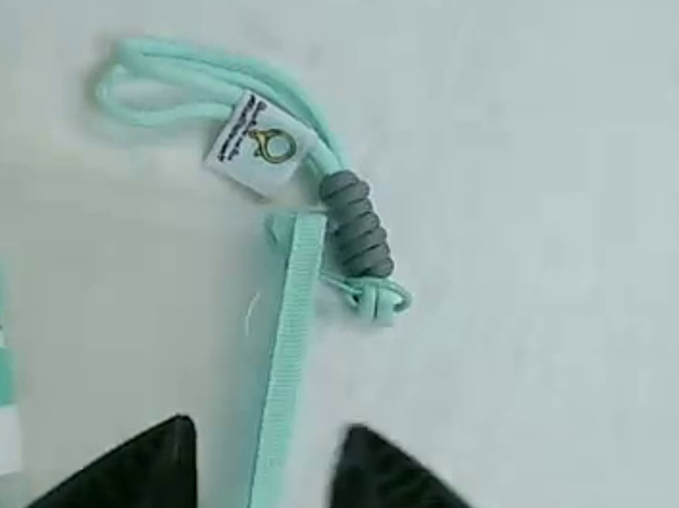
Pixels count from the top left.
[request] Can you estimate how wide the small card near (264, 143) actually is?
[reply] 3.0 cm.
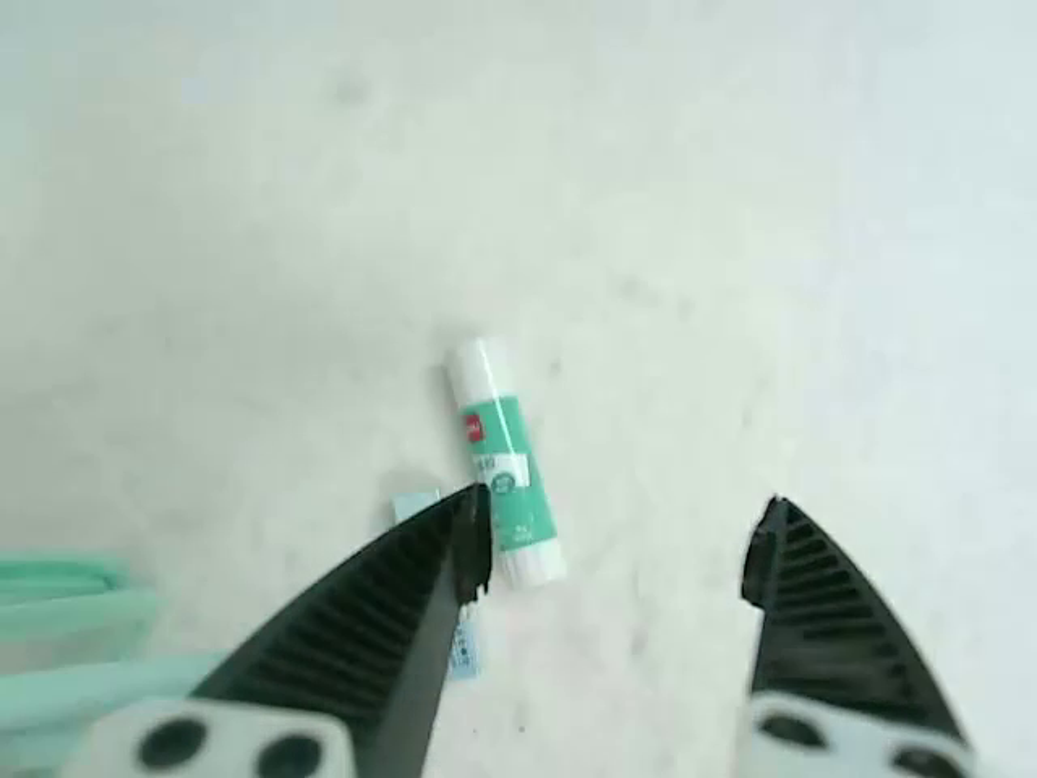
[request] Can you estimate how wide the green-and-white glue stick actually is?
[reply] 2.1 cm.
